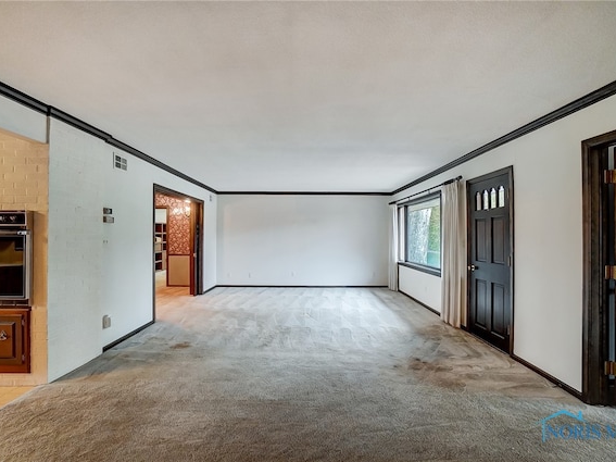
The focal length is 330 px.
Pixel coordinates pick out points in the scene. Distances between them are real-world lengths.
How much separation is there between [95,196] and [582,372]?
5.06 meters

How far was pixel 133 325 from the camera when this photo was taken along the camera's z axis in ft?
14.9

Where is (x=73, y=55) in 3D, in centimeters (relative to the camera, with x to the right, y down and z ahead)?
(-152, -113, 212)

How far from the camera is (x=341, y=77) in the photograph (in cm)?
237

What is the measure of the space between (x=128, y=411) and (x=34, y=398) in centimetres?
93

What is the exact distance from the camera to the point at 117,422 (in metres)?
2.43

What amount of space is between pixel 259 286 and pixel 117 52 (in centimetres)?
703

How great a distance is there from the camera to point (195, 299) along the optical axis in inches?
278

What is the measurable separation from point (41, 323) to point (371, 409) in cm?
303

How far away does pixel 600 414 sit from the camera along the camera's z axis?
251 cm

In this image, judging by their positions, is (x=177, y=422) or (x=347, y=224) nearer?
(x=177, y=422)

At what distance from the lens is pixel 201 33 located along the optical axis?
72.9 inches

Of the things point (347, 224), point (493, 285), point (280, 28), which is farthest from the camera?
point (347, 224)

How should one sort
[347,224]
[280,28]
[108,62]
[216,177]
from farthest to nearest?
[347,224] > [216,177] > [108,62] > [280,28]

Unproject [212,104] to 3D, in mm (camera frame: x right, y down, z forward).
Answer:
(-837, -1104, 2872)

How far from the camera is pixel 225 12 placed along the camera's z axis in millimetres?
1682

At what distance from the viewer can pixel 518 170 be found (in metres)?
3.63

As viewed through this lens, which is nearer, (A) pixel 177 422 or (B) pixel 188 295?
(A) pixel 177 422

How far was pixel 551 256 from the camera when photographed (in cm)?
313

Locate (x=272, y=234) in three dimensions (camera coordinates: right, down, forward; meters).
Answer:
(-0.94, 0.09, 8.64)

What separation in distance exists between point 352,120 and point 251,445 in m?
2.85

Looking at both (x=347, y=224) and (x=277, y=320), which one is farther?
(x=347, y=224)

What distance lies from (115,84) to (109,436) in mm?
2550
